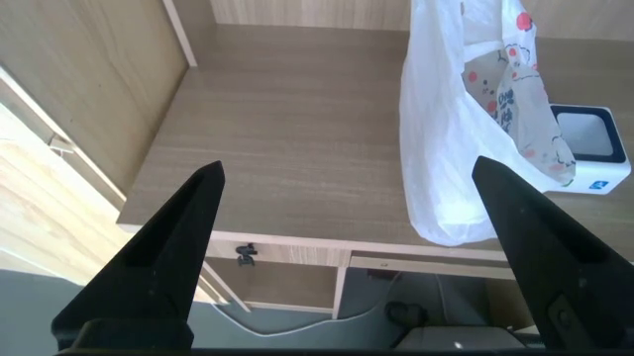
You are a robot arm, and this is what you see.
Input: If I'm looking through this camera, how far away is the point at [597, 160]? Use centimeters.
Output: 42.7 centimeters
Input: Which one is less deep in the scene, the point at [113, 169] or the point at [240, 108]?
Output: The point at [113, 169]
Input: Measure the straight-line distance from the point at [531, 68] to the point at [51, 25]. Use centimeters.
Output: 58.5 centimeters
